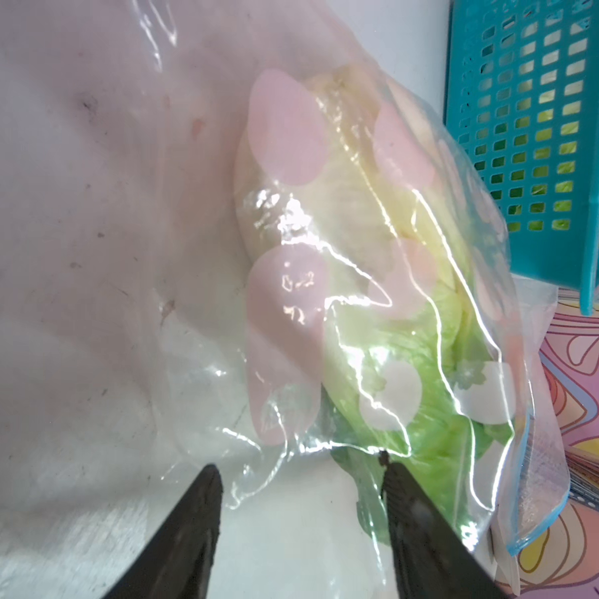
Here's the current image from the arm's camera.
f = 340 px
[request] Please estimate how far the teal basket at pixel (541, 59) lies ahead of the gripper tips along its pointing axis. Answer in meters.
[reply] 0.187 meters
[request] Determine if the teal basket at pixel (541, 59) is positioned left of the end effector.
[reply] no
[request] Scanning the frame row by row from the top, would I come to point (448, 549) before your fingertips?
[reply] no
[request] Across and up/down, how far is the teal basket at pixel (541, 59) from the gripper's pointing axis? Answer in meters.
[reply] right: 0.150 meters, up: 0.117 meters
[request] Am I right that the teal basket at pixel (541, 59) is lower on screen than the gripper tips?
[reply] no
